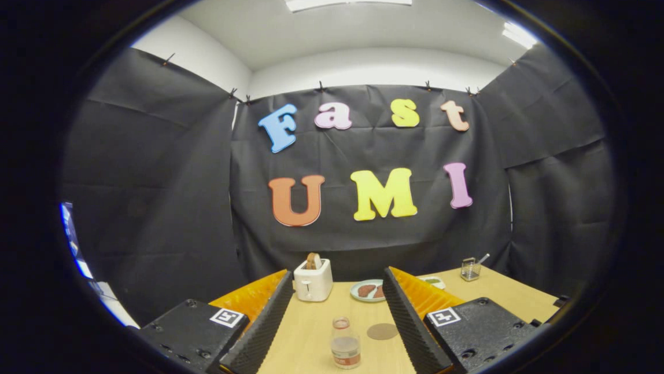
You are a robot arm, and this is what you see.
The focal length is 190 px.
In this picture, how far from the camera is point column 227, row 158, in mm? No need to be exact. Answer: about 1013 mm
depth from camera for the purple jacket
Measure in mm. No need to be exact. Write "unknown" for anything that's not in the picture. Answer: unknown
